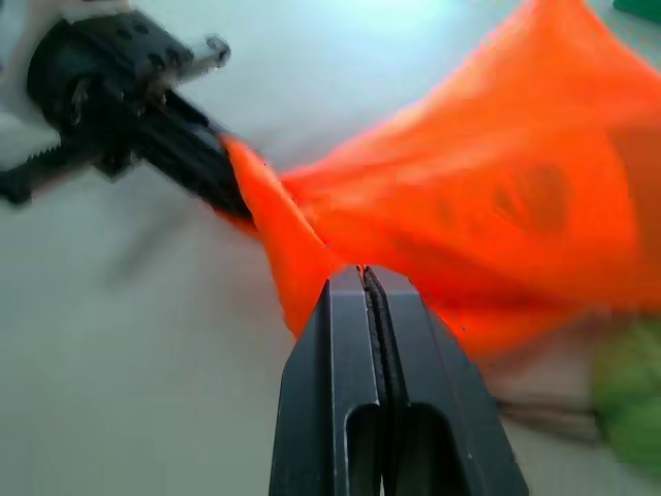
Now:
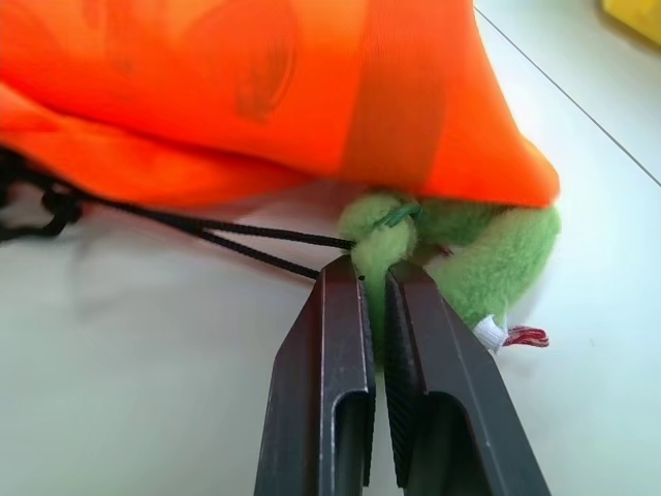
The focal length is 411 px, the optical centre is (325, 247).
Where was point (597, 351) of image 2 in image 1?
out of view
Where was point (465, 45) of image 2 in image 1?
out of view
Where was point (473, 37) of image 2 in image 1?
out of view
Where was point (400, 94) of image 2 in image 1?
out of view
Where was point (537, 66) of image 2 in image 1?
out of view
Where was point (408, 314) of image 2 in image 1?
on the gripper
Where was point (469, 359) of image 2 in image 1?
on the gripper
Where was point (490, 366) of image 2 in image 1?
on the gripper
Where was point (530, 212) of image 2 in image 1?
out of view
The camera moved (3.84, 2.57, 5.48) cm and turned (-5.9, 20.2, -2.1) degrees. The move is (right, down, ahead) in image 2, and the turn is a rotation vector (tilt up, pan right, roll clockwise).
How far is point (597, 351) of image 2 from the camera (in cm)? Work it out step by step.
In image 1: out of view, so can't triangulate
Estimated depth ~ 11.5 cm
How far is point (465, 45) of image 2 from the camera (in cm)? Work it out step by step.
In image 1: out of view, so can't triangulate
Estimated depth ~ 8.4 cm
